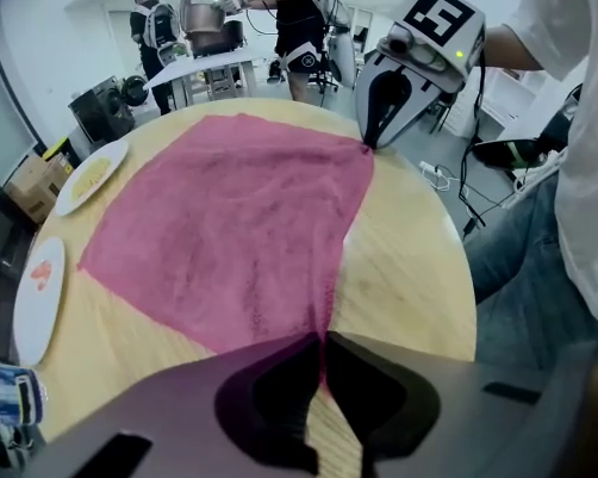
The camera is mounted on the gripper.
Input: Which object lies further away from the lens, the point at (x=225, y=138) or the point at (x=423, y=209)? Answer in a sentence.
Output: Of the point at (x=225, y=138) and the point at (x=423, y=209), the more distant from the viewpoint is the point at (x=225, y=138).
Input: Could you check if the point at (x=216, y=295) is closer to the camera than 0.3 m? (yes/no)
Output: Yes
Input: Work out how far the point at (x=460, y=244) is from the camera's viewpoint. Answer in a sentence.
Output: Along the camera's viewing axis, the point at (x=460, y=244) is 0.142 m out.
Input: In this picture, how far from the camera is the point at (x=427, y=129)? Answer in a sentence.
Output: From the viewpoint of this photo, the point at (x=427, y=129) is 1.925 m away.
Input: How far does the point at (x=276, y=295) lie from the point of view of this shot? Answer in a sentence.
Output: The distance between the camera and the point at (x=276, y=295) comes out to 0.129 m.
